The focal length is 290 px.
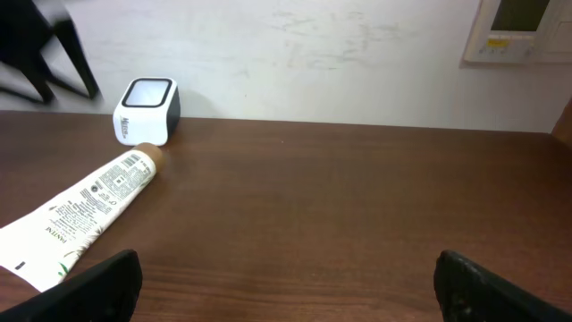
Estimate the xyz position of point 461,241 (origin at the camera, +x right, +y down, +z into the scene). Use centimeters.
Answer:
(20.9, 9.5, 33.7)

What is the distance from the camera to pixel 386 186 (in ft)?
1.405

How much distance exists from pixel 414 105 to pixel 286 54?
286 millimetres

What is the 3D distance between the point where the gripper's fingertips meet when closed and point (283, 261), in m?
0.218

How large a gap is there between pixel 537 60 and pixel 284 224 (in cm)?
58.6

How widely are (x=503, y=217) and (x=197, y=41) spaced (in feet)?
1.874

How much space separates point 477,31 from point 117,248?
665mm

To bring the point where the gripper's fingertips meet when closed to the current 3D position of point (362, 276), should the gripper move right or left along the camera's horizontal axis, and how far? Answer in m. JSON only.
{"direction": "right", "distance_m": 0.079}

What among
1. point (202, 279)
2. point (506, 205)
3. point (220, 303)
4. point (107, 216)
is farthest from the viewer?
point (506, 205)

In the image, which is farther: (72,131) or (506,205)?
(72,131)

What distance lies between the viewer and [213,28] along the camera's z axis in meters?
0.538

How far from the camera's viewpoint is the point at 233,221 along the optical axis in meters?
0.352

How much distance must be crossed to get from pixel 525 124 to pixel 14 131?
3.385 feet

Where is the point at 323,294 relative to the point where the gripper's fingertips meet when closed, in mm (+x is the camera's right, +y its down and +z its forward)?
(37, 91, 175)

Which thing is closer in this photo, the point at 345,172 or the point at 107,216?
the point at 107,216

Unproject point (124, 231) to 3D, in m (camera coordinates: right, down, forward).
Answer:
(-0.182, 0.082, 0.331)

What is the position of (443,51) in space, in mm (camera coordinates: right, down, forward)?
(306, -207, 548)

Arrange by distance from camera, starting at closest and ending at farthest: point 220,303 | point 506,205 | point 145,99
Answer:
point 220,303, point 506,205, point 145,99

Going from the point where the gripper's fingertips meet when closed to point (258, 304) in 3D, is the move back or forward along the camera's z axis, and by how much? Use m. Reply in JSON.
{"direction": "forward", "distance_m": 0.165}

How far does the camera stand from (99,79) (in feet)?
1.944

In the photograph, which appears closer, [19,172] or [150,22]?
[19,172]

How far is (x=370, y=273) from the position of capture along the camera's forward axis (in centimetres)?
29.3

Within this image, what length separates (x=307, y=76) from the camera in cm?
58.0

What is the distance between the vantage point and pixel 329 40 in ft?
1.784

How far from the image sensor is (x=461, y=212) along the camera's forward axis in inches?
15.09

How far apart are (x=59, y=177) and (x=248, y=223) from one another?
29.6 cm

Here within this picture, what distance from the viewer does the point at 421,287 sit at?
281 mm
